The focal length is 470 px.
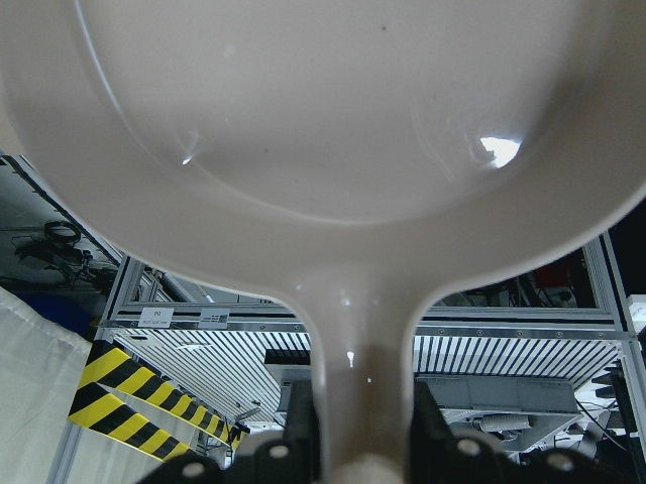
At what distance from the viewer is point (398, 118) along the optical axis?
0.178 metres

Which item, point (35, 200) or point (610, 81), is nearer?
point (610, 81)

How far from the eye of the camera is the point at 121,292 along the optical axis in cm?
112.3

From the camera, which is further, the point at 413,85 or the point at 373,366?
the point at 413,85

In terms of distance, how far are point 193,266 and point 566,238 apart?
10.6 centimetres

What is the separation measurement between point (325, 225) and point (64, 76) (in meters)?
0.102

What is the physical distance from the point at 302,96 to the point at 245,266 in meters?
0.072

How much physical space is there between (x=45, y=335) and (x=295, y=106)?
167.4 centimetres

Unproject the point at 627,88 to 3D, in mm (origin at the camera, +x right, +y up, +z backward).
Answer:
(97, 49, -149)

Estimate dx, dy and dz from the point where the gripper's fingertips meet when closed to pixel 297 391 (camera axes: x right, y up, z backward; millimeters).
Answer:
(-21, 10, 11)

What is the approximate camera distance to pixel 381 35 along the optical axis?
0.555 feet

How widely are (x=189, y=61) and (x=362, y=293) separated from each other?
0.108m

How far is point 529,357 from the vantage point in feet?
3.554

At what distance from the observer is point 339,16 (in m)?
0.168

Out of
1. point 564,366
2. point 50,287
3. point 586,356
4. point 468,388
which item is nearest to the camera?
point 586,356

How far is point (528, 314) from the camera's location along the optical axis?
1019 millimetres

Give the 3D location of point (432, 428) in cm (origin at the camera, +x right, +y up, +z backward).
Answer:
(2.9, -5.0, -12.6)

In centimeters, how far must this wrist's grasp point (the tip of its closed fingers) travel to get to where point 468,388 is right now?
115.4

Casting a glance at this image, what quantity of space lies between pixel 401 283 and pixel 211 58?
0.108 meters

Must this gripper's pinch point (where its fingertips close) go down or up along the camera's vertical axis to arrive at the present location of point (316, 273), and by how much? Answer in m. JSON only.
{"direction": "up", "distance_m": 0.048}

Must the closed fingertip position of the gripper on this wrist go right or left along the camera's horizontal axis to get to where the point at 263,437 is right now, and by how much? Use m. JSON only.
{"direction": "left", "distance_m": 0.028}

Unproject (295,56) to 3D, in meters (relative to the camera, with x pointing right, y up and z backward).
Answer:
(-0.011, 0.068, -0.173)

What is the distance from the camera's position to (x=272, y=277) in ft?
0.473

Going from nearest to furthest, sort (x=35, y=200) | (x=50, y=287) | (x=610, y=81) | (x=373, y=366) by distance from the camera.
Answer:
(x=373, y=366)
(x=610, y=81)
(x=35, y=200)
(x=50, y=287)

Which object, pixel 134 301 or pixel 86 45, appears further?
pixel 134 301

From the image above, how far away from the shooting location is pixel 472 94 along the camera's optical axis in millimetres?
173

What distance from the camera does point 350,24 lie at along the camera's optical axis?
0.553 ft
